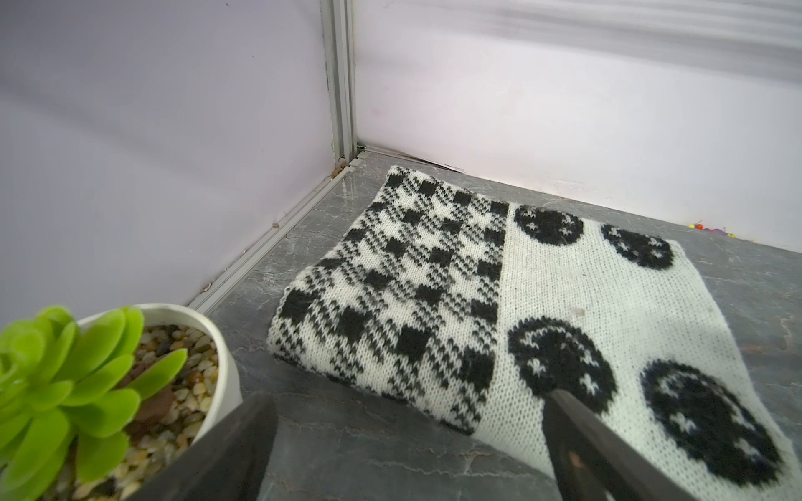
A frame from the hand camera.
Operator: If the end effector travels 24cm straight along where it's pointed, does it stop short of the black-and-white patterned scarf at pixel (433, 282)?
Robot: no
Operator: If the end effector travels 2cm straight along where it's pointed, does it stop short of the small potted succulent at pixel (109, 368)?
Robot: no
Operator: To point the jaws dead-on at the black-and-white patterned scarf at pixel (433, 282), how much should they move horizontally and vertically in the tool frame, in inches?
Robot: right: 0.9in and down: 1.1in
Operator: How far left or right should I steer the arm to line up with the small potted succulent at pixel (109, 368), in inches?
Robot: left: 4.0in
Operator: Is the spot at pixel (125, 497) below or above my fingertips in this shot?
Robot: below
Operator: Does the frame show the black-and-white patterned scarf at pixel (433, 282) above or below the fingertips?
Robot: above
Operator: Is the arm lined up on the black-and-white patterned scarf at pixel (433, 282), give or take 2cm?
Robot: no
